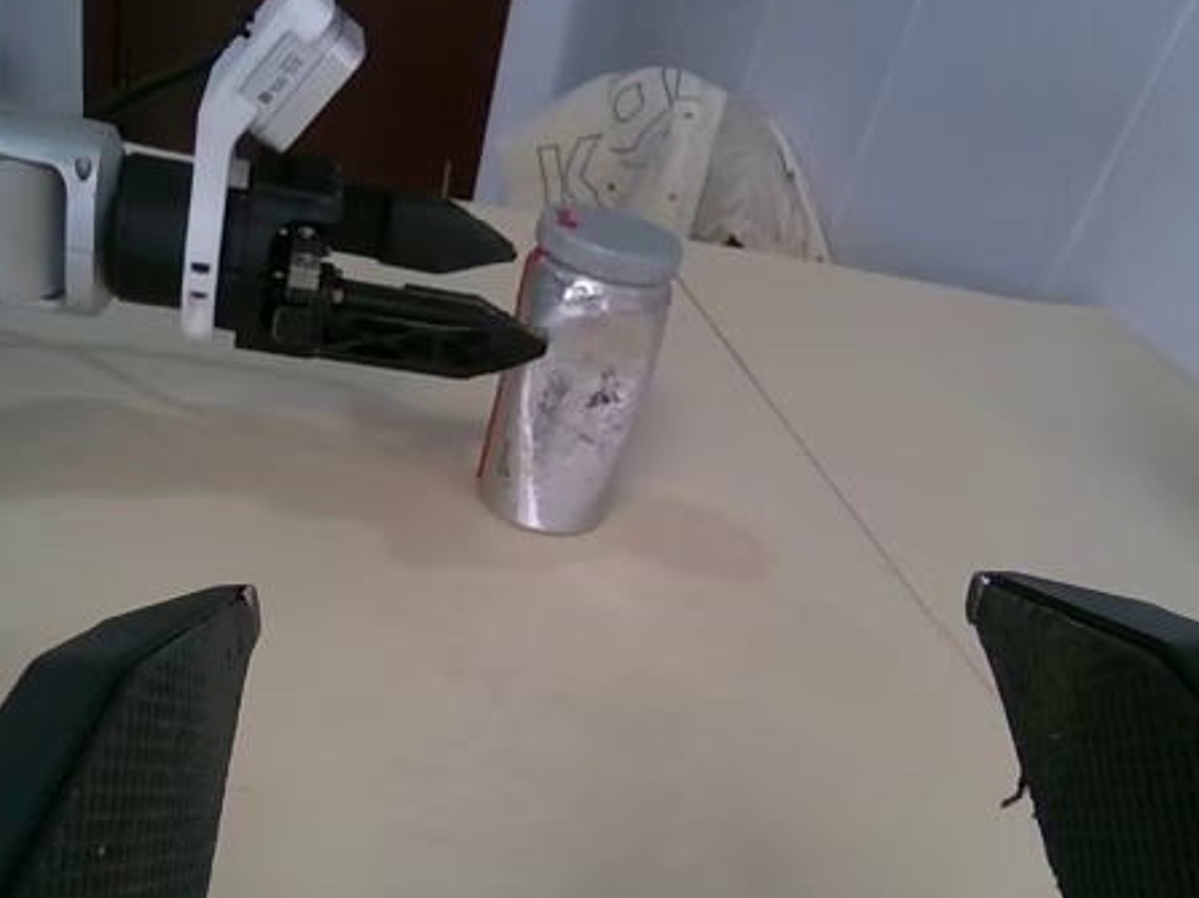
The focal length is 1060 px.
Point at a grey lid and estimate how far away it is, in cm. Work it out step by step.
Pixel: (612, 245)
Edge pixels: (536, 231), (678, 259)
Span in the image = √((678 − 536)² + (259 − 231)²) = 145 px
True span ≈ 4.7 cm
Depth = focal length × true span ÷ span in the image = 1060 × 4.7 ÷ 145 = 34.4 cm
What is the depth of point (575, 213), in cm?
35.2
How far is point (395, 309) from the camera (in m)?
0.324
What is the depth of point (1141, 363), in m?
0.752
